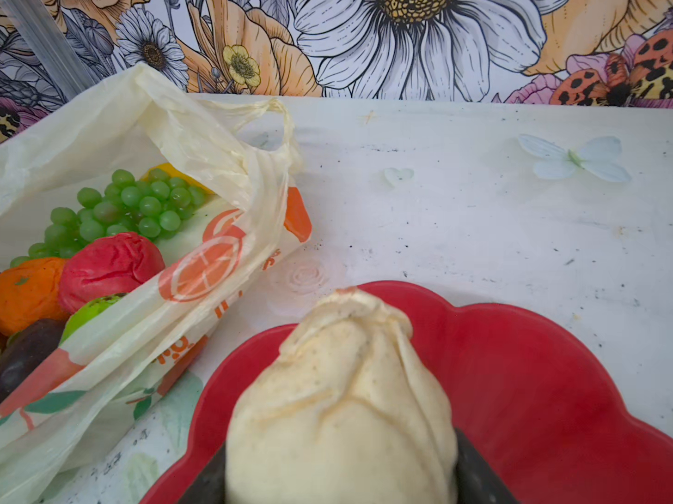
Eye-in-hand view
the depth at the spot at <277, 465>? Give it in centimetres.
6.6 centimetres.
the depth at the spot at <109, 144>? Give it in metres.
0.259 metres.
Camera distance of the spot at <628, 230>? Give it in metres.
0.263 metres.
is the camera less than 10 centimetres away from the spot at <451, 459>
Yes.
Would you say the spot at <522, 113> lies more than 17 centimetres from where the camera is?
Yes.
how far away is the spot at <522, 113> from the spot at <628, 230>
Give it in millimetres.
202 millimetres.
